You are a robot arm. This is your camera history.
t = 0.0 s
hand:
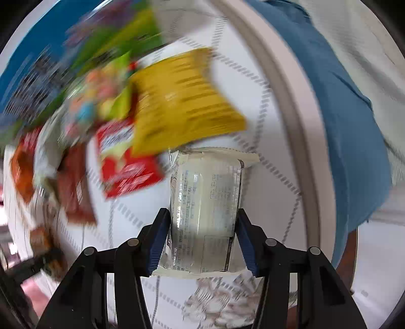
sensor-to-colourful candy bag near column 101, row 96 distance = 13cm
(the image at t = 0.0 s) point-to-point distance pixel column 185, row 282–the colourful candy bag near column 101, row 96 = 21cm
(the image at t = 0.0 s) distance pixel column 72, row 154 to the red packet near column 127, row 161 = 8cm
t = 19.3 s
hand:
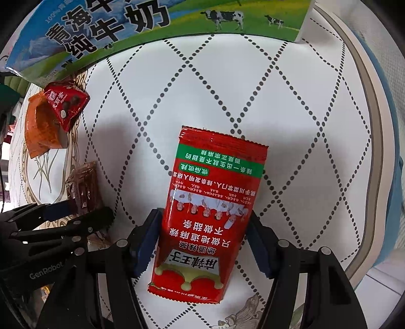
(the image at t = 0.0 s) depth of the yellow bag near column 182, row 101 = 12cm
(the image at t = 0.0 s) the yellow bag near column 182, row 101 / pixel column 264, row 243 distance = 12cm
